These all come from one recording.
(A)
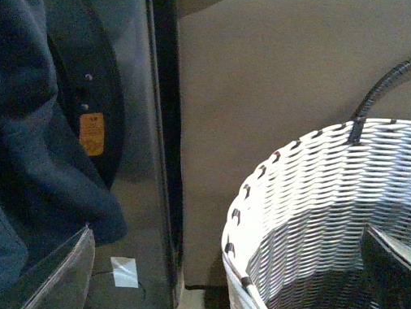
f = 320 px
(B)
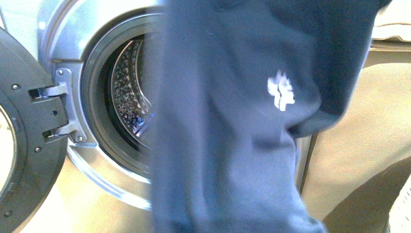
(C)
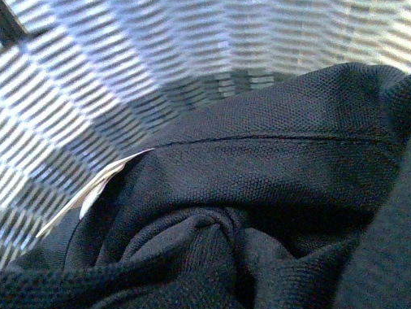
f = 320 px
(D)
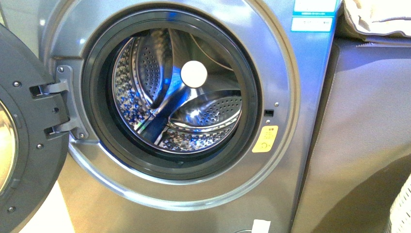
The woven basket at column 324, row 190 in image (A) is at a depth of 40.8 centimeters.
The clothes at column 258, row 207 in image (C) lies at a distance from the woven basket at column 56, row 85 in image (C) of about 19.9 centimeters.
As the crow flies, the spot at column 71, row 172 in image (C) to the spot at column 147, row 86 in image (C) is 10.3 centimeters.
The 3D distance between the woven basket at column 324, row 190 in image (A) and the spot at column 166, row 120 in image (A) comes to 22.1 centimeters.
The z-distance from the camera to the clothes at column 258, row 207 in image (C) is 8.9 centimeters.
